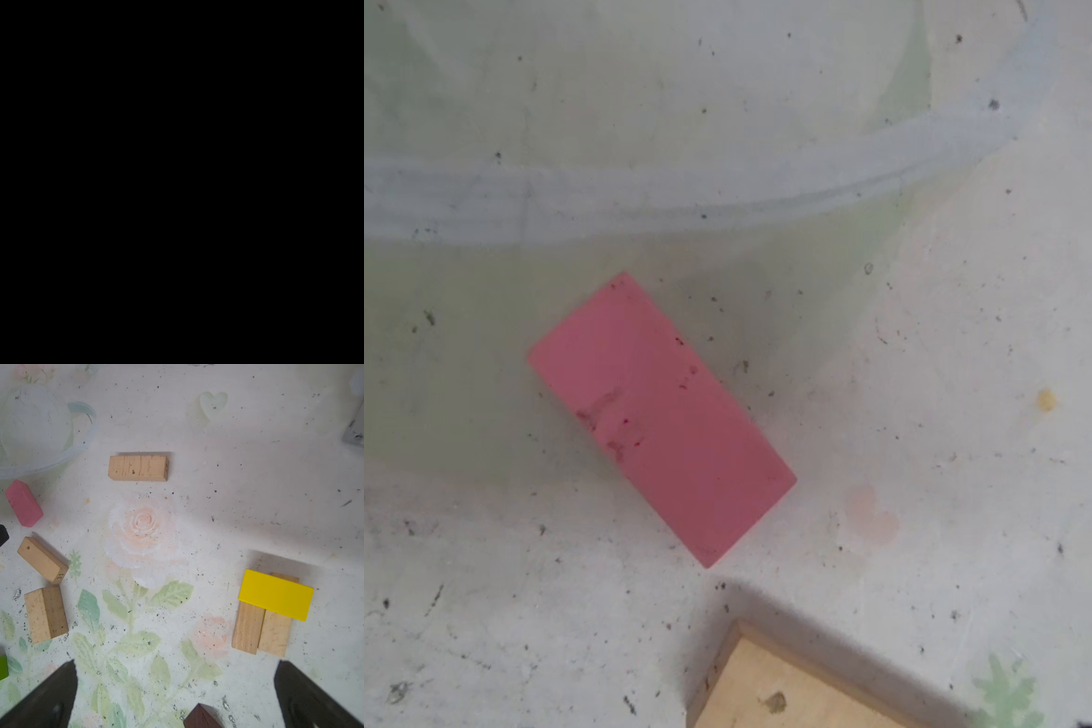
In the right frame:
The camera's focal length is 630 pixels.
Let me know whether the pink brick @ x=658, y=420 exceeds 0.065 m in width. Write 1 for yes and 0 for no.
0
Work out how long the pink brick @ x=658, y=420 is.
0.060 m
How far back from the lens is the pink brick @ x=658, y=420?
0.141 m
